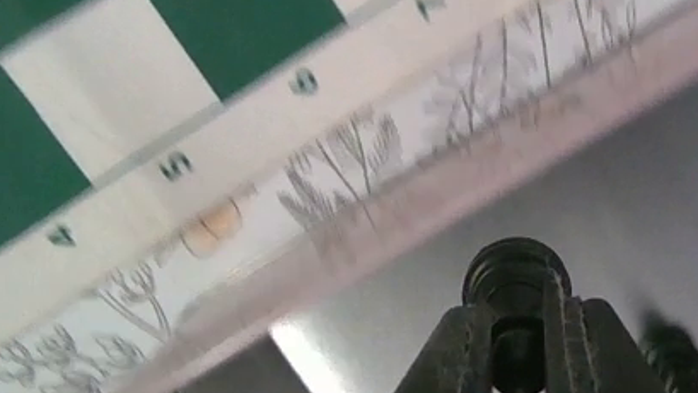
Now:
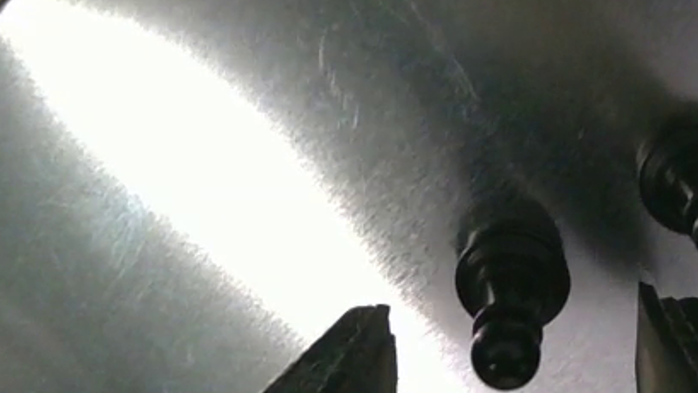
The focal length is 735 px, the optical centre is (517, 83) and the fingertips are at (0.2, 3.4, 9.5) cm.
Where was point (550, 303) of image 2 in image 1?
[694, 372]
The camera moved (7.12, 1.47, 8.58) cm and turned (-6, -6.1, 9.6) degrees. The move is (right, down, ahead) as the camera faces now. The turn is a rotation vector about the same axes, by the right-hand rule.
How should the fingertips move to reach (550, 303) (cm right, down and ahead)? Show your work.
Same point in image 1: (694, 372)
Lens distortion: small
With the camera's turn undone = (694, 372) rotated by (6, 6.1, -9.6) degrees = (812, 255)
Parallax in x = 812 - 550 = 262 px
Pixels from centre = 812 - 517 = 295 px
Depth = (focal length × move right - pixels from centre × move ahead) / parallax = (735 × 7.12 - 295 × 8.58) / 262 = (5233.2 - 2531.1) / 262 = 2702.1 / 262 = 10.3 cm
Right of the camera = (x - centre x) × depth / focal length = (550 - 517) × 10.3 / 735 = 0.5 cm
Down from the camera = (y - centre y) × depth / focal length = (303 - 83) × 10.3 / 735 = 3.1 cm
Offset = (right, down, depth) - fingertips = (0.5, 3.1, 10.3) - (0.2, 3.4, 9.5) = (0.3, -0.3, 0.8) cm
Between the fingers? maybe
